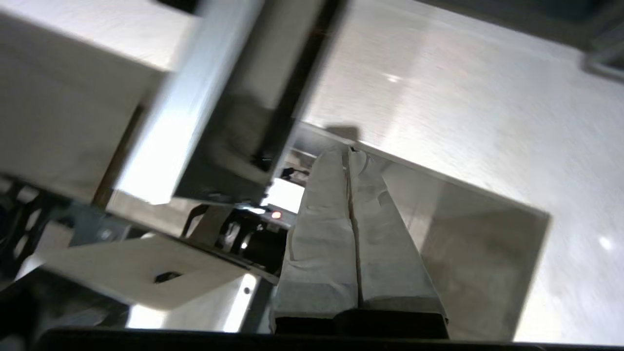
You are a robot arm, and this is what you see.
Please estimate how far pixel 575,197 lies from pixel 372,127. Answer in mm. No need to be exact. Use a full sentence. The straight-line distance between pixel 575,197 and pixel 372,127 is 290 millimeters.
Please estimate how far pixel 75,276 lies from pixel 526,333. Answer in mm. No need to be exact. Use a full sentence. The straight-line distance between pixel 75,276 and pixel 526,333 is 526 millimeters.
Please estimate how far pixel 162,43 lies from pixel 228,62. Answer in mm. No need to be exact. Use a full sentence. The straight-line distance between pixel 162,43 and pixel 228,62 is 404 millimeters.
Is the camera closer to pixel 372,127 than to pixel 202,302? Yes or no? no
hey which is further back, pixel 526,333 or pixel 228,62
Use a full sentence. Checking pixel 526,333 against pixel 228,62, the farther from the camera turns out to be pixel 526,333.
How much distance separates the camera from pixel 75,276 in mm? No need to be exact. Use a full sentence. From where the picture was taken, pixel 75,276 is about 266 millimeters away.
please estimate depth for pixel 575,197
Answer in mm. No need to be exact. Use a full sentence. The camera is separated from pixel 575,197 by 419 millimeters.
